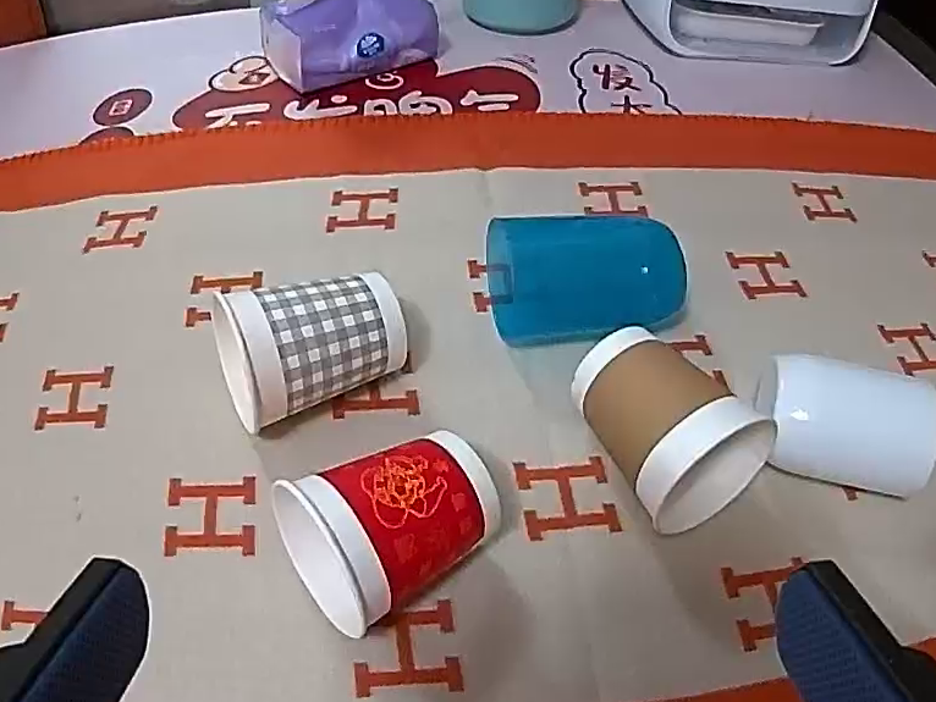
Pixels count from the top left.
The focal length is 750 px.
If a caption for this image read 'the red cup at <391, 526> is on the right, the blue plastic cup at <587, 276> is on the left', would the caption contain an error?

Yes

If this picture were rotated 180 degrees, would the white cup at <855, 426> end up to the left or right of the checked cup at <314, 343>?

Left

If the picture were mirrored top-to-bottom, would the blue plastic cup at <587, 276> then sit nearer the top edge than the red cup at <391, 526>?

No

When the white cup at <855, 426> and the red cup at <391, 526> are slid together sideways, which edge of the white cup at <855, 426> makes contact, right or left?

Left

In photo terms, if a rope tied to the brown paper cup at <672, 429> is pulled leftwards, does the brown paper cup at <672, 429> move away from the centre or toward the centre?

Toward the centre

